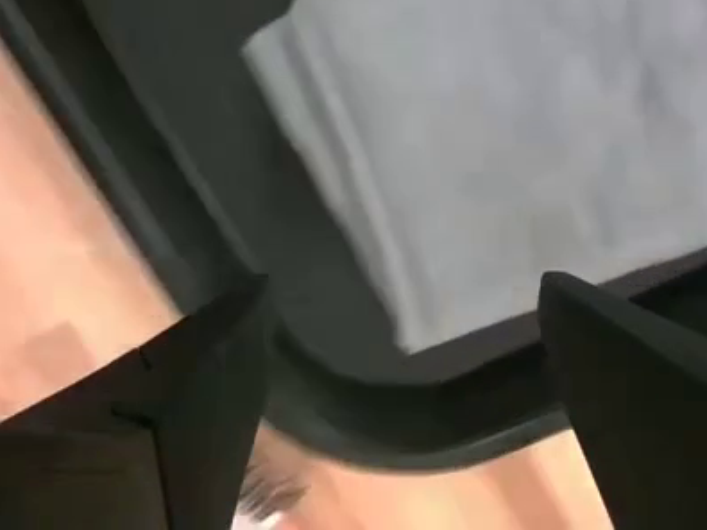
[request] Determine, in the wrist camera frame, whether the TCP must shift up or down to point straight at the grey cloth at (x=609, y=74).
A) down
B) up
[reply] B
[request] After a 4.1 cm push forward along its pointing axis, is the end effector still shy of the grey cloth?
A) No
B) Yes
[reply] B
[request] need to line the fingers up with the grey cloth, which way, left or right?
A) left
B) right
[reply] B
